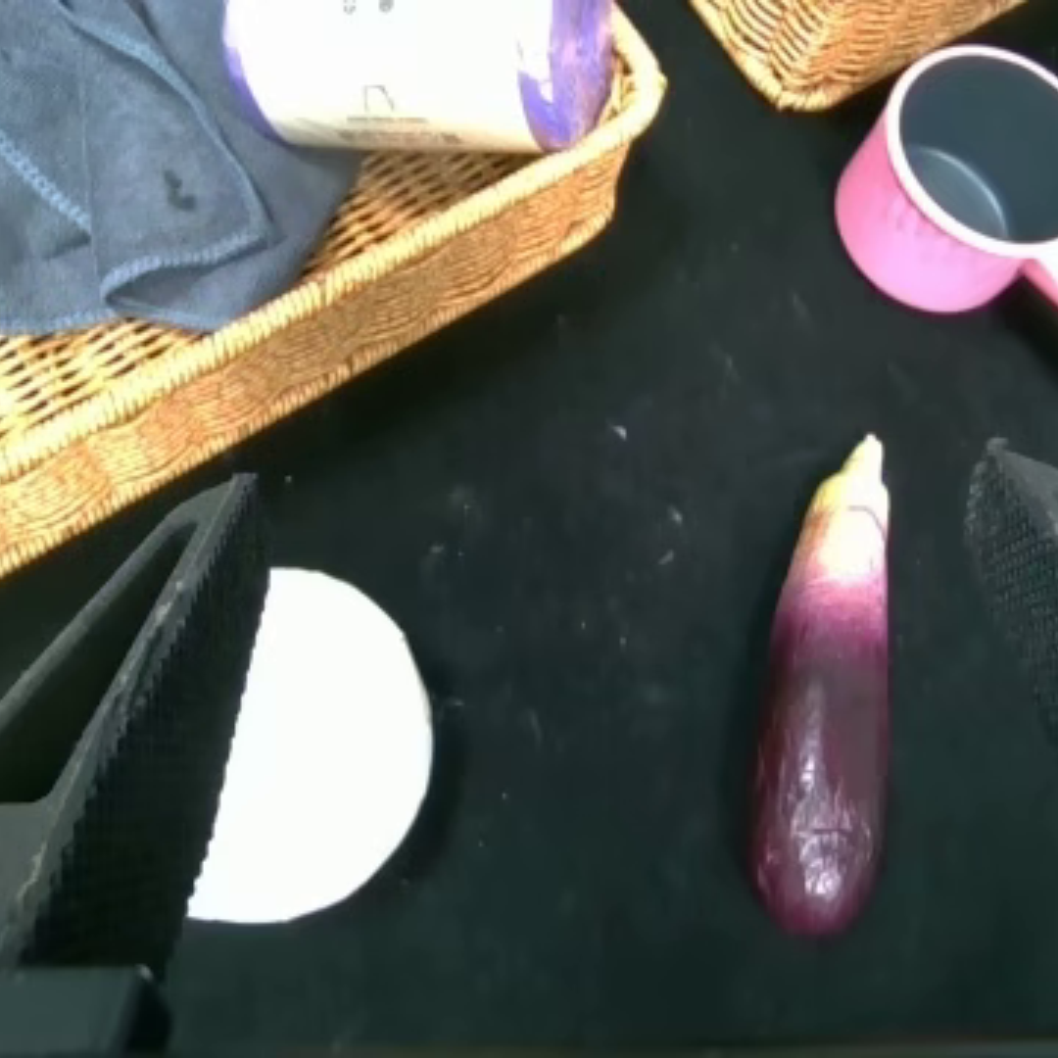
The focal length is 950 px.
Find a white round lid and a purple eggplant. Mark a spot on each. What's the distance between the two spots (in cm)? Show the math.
White round lid: at (324, 747), depth ~ 27.9 cm
Purple eggplant: at (830, 706), depth ~ 28.8 cm
Gap in the image plane ~ 15.2 cm
Depth gap = 28.8 - 27.9 = 0.9 cm
Straight-line distance = sqrt(gap in the image plane**2 + depth gap**2) = sqrt(15.2**2 + 0.9**2) = 15.2 cm
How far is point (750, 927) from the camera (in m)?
0.302
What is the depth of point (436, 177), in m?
0.350
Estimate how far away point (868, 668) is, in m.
0.294
